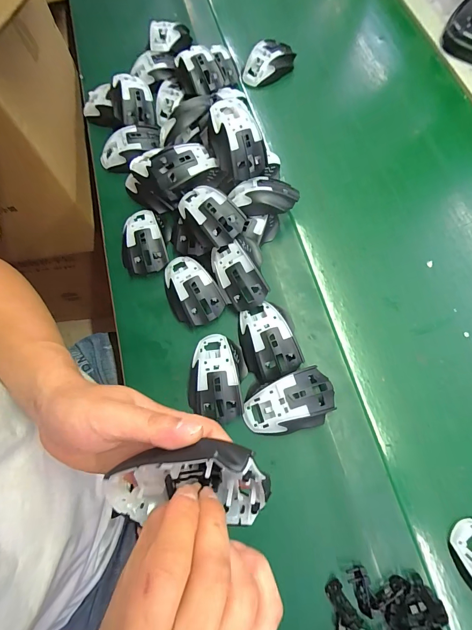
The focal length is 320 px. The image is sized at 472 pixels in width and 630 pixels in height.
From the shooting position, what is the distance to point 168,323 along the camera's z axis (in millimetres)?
473

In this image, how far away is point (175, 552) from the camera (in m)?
0.167

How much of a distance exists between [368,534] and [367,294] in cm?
30.3

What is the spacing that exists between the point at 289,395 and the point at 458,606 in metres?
0.282

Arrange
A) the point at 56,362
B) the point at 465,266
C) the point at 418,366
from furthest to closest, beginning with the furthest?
the point at 465,266, the point at 418,366, the point at 56,362

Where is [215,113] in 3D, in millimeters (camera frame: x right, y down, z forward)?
(-30, -291, 469)

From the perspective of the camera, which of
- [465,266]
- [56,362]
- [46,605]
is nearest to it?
[56,362]

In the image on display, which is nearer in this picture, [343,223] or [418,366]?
[418,366]

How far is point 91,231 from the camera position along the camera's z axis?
652mm

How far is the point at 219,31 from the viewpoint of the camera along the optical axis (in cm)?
79.0

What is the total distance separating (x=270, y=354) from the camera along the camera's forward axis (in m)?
0.424

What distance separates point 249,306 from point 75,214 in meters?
0.389

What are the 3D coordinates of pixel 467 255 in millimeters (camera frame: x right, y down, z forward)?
(350, -90, 492)

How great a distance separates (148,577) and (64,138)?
56.4 centimetres

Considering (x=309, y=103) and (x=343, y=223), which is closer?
(x=343, y=223)

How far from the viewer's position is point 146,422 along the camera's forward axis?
0.714ft

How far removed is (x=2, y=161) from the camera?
1.611 feet

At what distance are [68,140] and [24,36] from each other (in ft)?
0.516

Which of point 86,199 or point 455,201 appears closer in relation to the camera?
point 455,201

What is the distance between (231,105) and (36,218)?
0.402 metres

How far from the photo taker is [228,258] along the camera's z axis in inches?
17.80

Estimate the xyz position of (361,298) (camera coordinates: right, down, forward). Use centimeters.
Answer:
(18.5, -2.5, 47.8)

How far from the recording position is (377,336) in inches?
18.10
